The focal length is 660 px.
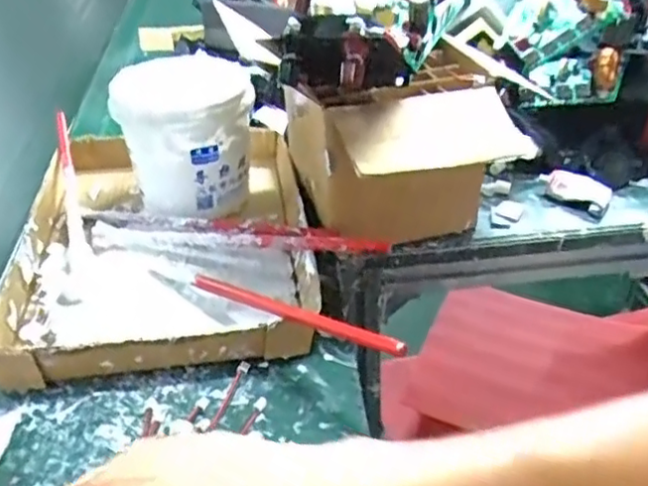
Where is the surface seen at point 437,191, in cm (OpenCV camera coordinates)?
(8.6, -3.9, 50.2)

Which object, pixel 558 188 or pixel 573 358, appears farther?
pixel 573 358

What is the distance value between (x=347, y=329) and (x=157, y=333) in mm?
167

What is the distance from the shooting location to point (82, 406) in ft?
1.510

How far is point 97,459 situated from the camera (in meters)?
0.425

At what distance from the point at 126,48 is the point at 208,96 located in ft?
1.813

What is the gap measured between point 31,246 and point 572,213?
48.4 cm

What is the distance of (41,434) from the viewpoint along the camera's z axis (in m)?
0.441

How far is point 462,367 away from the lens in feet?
3.426

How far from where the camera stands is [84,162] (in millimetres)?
728

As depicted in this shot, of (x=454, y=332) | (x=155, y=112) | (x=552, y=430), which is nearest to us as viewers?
(x=552, y=430)

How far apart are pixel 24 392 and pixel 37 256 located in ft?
0.491

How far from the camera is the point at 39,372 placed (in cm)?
46.4

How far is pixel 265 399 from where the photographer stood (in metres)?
0.453

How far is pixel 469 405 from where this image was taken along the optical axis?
100.0cm

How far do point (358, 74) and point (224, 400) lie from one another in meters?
0.245

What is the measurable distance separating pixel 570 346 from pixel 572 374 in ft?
0.151

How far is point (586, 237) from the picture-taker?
1.948 ft

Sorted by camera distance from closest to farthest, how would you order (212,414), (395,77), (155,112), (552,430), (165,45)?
(552,430), (212,414), (395,77), (155,112), (165,45)

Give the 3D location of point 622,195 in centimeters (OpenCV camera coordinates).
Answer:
(28.6, -4.5, 62.3)

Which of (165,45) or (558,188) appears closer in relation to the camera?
(558,188)

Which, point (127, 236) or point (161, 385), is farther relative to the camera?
point (127, 236)

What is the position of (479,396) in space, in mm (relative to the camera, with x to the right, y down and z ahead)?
(239, 235, 1004)
